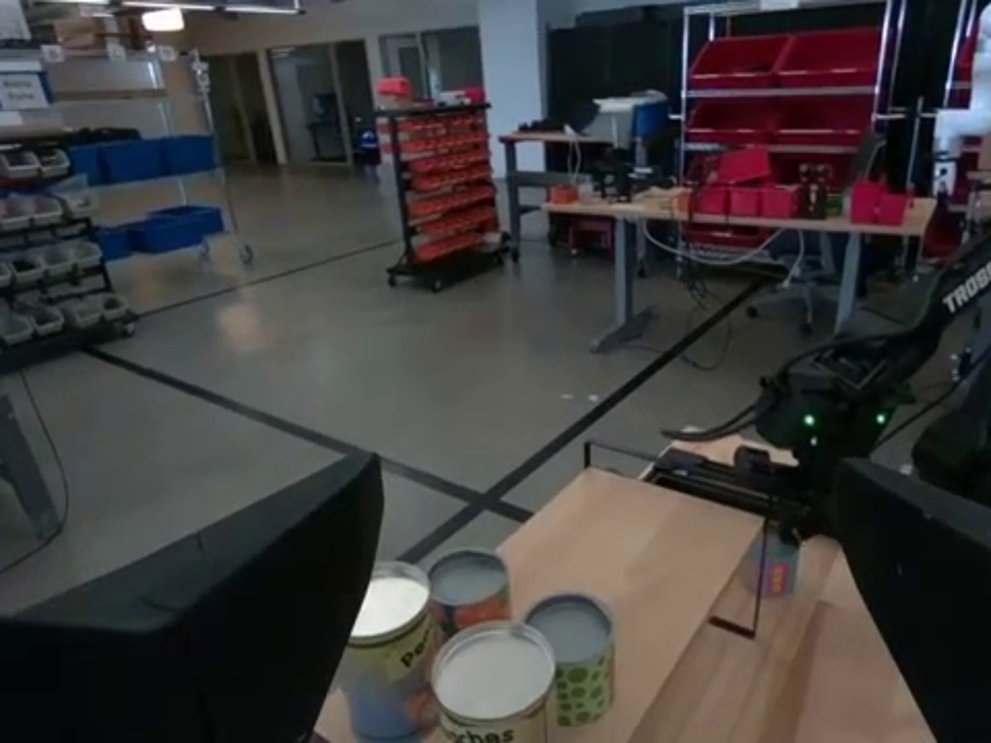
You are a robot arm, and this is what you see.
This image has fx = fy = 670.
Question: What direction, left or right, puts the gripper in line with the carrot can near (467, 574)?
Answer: left

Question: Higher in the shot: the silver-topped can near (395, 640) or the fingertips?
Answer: the fingertips

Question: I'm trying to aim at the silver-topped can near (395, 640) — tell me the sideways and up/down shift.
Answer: 109 millimeters to the left and 225 millimeters down

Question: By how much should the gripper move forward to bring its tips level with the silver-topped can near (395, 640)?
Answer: ~221 millimeters

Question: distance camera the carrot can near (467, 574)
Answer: ~502 millimeters

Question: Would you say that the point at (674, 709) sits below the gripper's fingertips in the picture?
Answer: yes

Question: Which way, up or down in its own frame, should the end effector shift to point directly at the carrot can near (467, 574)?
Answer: down

